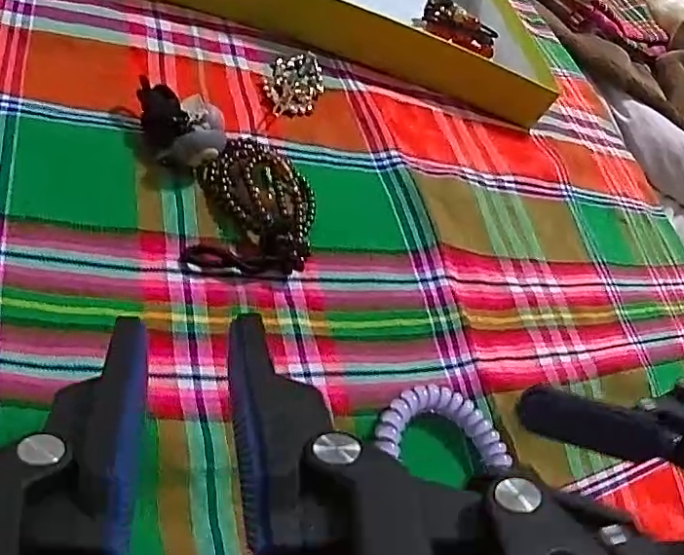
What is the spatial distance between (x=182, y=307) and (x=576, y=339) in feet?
0.617

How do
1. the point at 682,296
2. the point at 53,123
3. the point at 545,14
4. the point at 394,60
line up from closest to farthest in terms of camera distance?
1. the point at 53,123
2. the point at 394,60
3. the point at 682,296
4. the point at 545,14

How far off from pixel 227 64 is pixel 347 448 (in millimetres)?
211

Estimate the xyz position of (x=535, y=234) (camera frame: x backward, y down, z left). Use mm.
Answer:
(-304, -19, -102)

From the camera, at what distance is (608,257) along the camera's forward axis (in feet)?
1.094

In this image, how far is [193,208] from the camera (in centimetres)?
20.2

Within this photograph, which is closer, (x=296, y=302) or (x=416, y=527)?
(x=416, y=527)

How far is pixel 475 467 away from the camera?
0.202 metres

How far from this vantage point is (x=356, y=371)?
0.200 m

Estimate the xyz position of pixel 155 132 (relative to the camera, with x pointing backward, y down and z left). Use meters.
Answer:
(-0.200, -0.051, 0.065)

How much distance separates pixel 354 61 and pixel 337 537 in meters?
0.275

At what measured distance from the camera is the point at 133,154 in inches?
7.89

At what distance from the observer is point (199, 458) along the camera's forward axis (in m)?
0.156

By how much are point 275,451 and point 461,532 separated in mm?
30

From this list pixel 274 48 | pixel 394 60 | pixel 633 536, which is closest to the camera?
pixel 633 536

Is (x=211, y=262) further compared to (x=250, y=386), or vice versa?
(x=211, y=262)

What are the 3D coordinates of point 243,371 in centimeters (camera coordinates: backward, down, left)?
(-10.3, 1.7, 1.7)

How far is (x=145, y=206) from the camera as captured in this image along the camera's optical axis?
192mm

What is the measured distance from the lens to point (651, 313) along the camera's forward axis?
1.071 feet

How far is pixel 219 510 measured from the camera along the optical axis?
5.99 inches

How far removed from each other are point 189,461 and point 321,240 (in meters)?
0.102

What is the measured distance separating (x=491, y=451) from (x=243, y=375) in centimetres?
12.9

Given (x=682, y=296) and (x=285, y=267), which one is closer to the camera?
(x=285, y=267)
